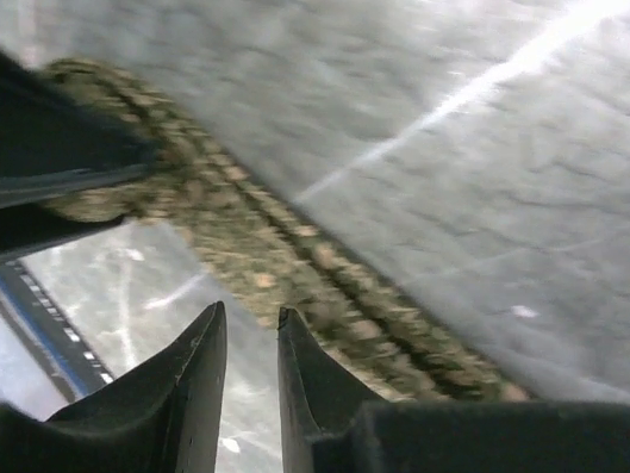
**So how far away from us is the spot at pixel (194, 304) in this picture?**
21.8 cm

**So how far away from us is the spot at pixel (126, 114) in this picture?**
17.6 cm

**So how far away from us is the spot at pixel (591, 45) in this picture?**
9.3 cm

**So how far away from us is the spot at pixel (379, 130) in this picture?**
12.6 cm

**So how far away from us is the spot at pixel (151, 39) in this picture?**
16.4 cm

